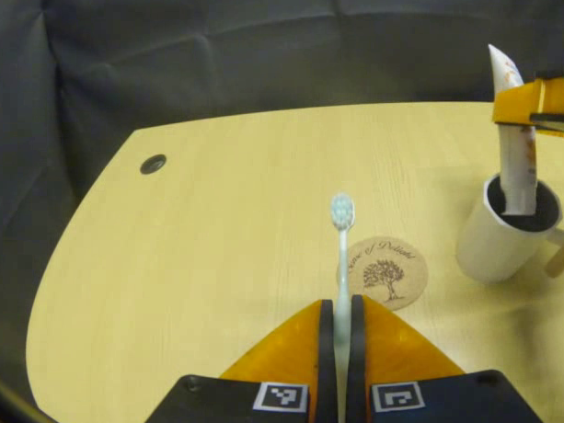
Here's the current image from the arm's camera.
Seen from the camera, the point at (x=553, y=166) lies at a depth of 319 mm.
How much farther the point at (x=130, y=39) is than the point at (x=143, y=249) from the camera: 176 mm.
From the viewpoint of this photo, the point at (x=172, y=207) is 433 mm away.
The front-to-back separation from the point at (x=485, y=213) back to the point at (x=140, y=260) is 163 mm.
